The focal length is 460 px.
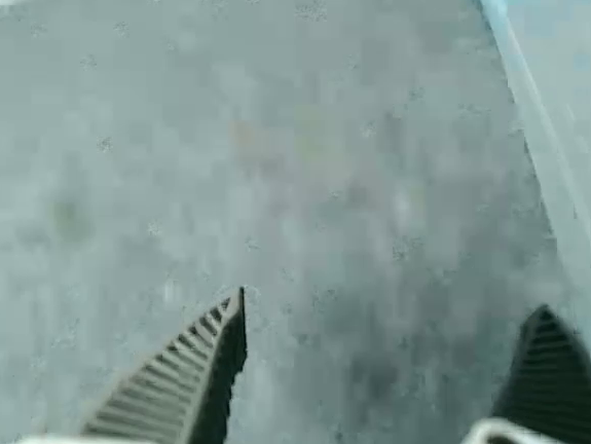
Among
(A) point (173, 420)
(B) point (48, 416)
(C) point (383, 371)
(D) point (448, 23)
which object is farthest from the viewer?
(D) point (448, 23)

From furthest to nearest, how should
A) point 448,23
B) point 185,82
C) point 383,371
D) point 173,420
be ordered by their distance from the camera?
1. point 185,82
2. point 448,23
3. point 383,371
4. point 173,420

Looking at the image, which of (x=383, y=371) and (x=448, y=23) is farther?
(x=448, y=23)

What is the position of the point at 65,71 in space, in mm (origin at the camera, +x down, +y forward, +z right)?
(-93, 287, -143)

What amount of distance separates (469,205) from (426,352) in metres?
0.058

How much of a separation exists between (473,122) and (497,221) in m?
0.046

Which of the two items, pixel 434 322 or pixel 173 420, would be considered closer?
pixel 173 420

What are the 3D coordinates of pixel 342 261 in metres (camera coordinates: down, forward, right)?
(0.015, 0.180, 0.018)

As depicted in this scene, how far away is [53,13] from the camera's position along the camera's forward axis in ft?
1.060

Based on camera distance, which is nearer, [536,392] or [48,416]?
[536,392]

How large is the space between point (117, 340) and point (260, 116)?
120mm

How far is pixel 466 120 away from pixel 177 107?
0.473 ft

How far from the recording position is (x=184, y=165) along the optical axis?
22.4cm

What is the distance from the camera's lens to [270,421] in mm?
160

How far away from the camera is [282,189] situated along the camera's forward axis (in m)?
0.203

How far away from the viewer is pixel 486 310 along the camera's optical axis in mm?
158

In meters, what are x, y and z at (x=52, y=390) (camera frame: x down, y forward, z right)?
(0.068, 0.188, -0.098)

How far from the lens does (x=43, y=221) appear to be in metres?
0.231

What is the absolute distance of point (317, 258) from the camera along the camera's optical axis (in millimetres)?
183

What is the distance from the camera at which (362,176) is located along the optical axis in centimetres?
19.5

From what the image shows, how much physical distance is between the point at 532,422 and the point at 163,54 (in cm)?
25.9

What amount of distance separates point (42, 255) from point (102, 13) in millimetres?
177

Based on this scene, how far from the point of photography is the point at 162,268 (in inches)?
7.87
